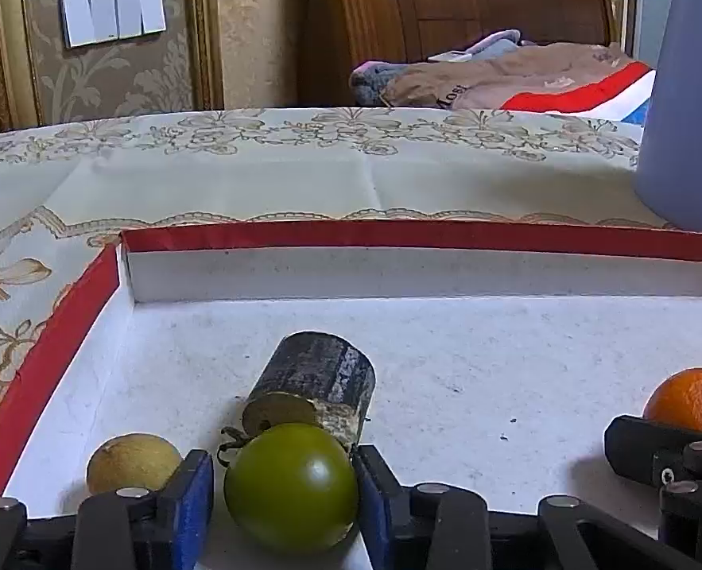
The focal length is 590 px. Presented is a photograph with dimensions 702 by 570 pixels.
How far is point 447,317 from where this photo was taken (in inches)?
9.76

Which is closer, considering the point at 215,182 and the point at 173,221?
the point at 173,221

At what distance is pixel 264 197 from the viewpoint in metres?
0.361

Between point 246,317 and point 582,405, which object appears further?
point 246,317

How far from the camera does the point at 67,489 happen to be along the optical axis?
16.0 centimetres

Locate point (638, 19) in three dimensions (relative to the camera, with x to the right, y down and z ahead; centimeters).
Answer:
(179.3, -162.3, 307.5)

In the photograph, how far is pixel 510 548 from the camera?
95 millimetres

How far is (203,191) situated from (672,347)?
0.283 meters

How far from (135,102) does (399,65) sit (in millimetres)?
536

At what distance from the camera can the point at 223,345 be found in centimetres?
22.6

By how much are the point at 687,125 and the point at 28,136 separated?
561 mm

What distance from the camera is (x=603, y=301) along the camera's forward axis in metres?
0.263

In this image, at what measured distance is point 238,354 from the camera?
0.729 feet

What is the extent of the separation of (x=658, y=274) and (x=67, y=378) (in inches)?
10.34

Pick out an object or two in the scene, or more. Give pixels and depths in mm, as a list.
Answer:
- red-rimmed tray (33, 381): 162 mm
- green fruit (292, 486): 128 mm
- small yellowish fruit (133, 463): 134 mm
- dark cylinder (316, 381): 162 mm

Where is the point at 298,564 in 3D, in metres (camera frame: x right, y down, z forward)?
(-0.013, 0.074, 0.146)

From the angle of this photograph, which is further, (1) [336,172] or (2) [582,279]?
(1) [336,172]

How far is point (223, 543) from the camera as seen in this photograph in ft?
0.491
